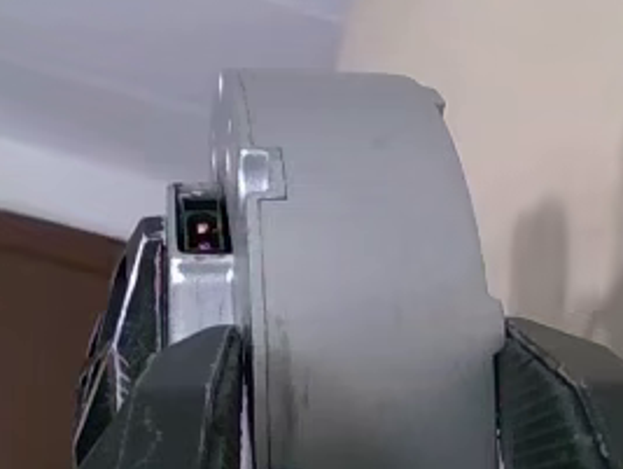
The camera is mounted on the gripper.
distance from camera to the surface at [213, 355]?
Depth: 89 millimetres.
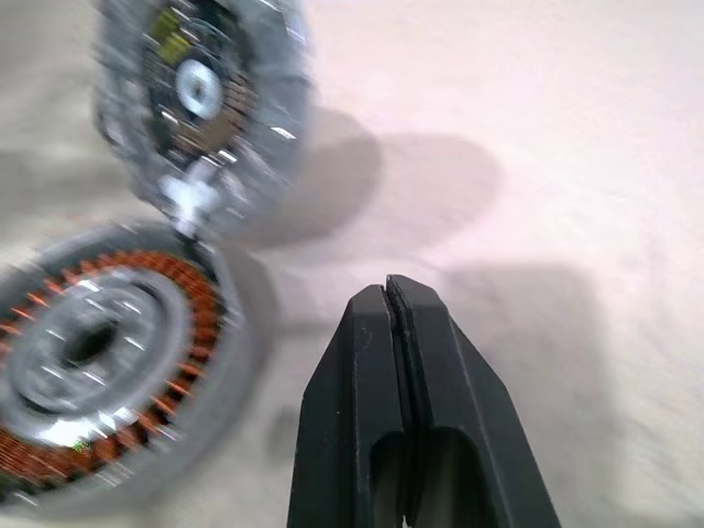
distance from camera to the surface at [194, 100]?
Depth: 130 millimetres.
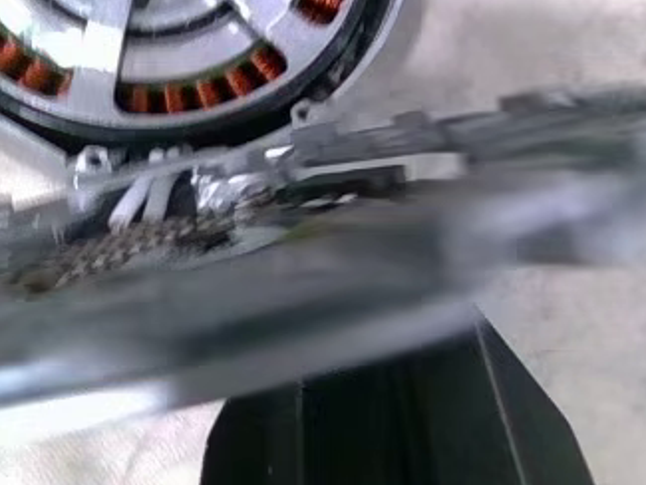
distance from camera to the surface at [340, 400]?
Depth: 70 millimetres.
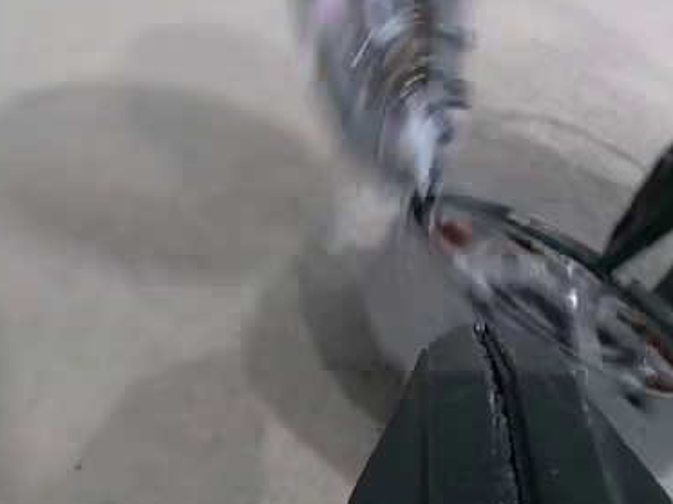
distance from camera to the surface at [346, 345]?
Depth: 175 millimetres.
